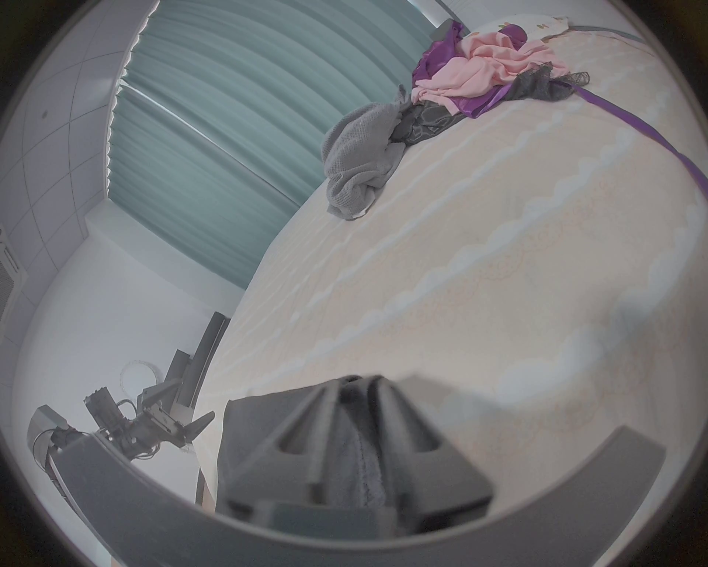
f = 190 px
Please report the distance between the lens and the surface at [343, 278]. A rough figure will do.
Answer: About 22 cm
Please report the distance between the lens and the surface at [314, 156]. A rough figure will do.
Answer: About 127 cm
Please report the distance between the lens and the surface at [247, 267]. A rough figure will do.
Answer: About 218 cm
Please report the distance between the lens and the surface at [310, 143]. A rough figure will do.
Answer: About 120 cm
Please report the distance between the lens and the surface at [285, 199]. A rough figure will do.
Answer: About 154 cm
